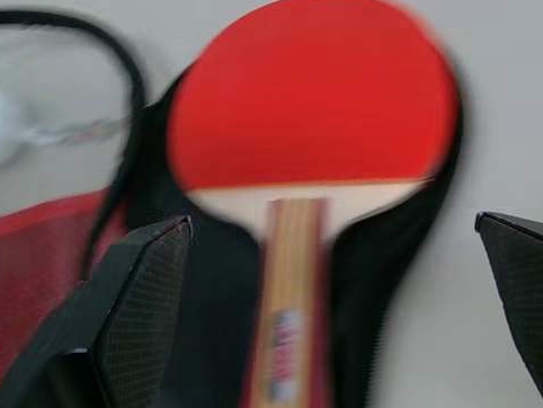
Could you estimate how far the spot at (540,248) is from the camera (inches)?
3.1 inches
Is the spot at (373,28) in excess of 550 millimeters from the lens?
No
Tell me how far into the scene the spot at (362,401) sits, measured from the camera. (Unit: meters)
0.176 meters
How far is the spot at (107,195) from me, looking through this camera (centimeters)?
22.7 centimeters
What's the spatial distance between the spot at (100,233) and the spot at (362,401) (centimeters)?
14.1 centimeters
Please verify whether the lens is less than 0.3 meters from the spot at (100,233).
Yes
